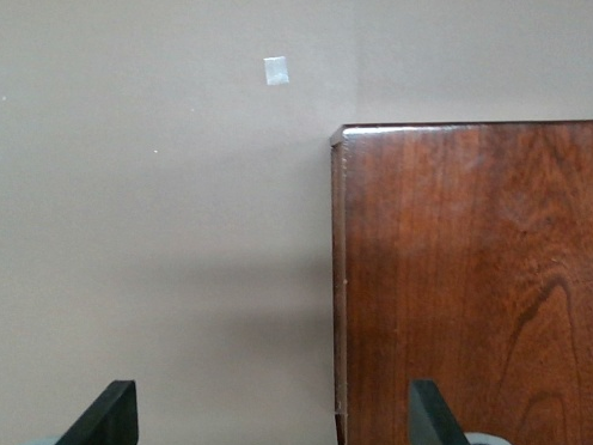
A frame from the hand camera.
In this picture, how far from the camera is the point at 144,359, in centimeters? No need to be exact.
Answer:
The depth is 57 cm.
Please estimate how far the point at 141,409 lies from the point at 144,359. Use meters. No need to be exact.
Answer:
Around 0.07 m.
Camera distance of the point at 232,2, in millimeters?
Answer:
It's about 509 mm away.
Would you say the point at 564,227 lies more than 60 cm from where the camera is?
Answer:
No.
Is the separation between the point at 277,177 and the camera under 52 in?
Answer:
Yes.
